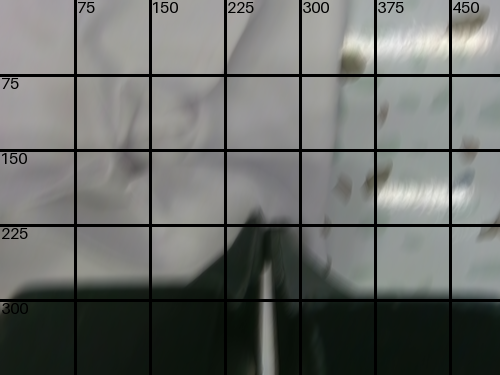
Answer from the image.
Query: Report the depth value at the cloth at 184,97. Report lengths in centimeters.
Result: Seen from the camera, the cloth at 184,97 lies at a depth of 18.6 centimeters.
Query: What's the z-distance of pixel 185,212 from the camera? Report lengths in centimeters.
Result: Pixel 185,212 lies at roughly 17.0 centimeters from the camera.
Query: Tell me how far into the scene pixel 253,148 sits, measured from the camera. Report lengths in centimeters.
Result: Seen from the camera, pixel 253,148 lies at a depth of 20.4 centimeters.
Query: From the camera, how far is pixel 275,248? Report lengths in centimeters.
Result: The estimated depth of pixel 275,248 from the camera is 10.6 centimeters.
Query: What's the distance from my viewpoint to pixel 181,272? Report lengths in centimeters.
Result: The scene depth at pixel 181,272 is 17.9 centimeters.
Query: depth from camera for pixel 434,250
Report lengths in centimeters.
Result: Pixel 434,250 is at a depth of 20.7 centimeters.
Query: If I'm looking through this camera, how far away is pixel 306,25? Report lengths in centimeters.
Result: The z-distance from the camera to pixel 306,25 is 18.1 centimeters.
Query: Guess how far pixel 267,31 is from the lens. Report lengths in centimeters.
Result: Measured from the camera, pixel 267,31 is 18.5 centimeters away.
